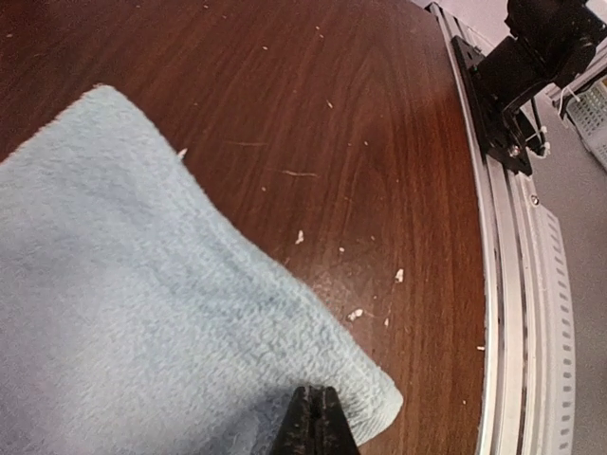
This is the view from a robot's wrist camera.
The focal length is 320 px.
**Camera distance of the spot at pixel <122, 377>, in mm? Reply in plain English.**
Roughly 81 millimeters.

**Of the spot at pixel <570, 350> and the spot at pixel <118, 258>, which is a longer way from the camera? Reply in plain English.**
The spot at pixel <570, 350>, it's more distant.

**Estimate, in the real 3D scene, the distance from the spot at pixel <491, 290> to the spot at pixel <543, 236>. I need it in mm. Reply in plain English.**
I'd say 107 millimeters.

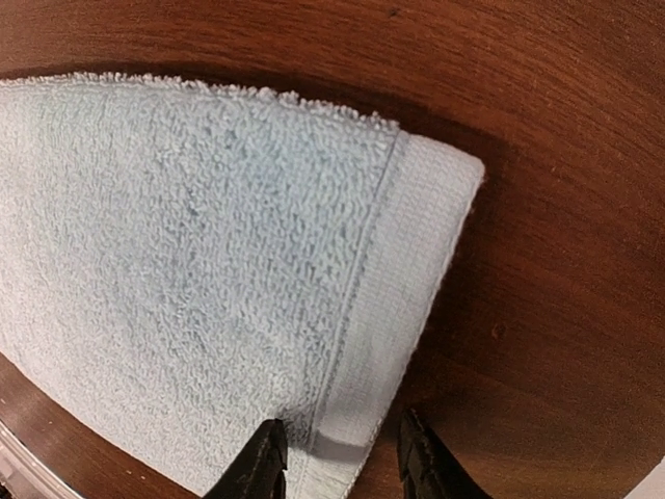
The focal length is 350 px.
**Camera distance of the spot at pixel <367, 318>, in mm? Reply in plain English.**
Roughly 77 millimeters.

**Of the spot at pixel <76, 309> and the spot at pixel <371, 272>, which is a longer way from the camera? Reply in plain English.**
The spot at pixel <76, 309>, it's more distant.

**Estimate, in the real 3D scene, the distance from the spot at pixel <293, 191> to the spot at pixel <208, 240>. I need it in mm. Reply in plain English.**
I'd say 26 millimeters.

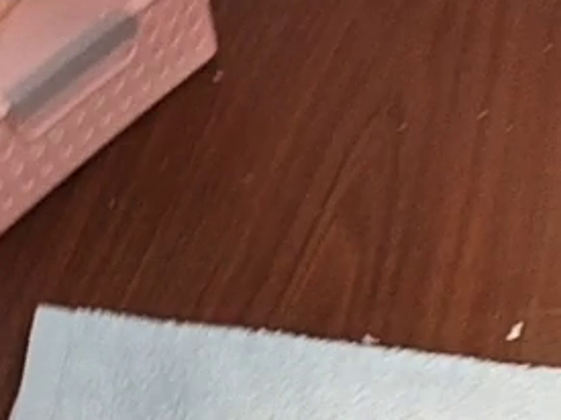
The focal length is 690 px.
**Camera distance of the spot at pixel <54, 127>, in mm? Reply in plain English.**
Roughly 351 millimeters.

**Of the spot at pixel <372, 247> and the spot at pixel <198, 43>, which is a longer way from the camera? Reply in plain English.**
The spot at pixel <198, 43>, it's more distant.

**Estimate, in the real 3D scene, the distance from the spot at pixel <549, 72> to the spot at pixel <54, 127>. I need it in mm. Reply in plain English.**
I'd say 293 millimeters.

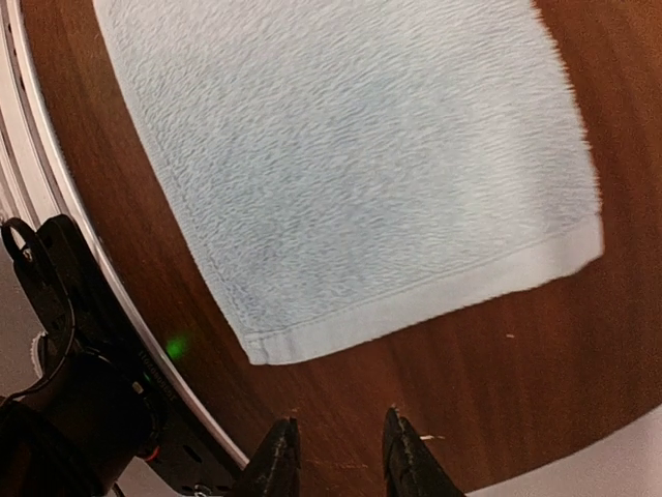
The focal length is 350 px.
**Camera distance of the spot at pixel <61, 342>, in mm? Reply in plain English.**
Roughly 168 millimeters.

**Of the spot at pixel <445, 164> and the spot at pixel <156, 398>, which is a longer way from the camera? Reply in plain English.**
The spot at pixel <156, 398>, it's more distant.

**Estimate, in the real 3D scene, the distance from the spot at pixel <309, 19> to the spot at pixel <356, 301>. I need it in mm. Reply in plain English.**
I'd say 111 millimeters.

